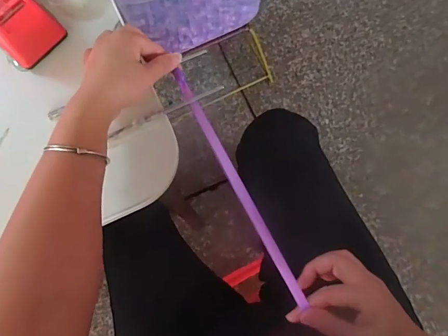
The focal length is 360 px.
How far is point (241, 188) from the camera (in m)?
0.353
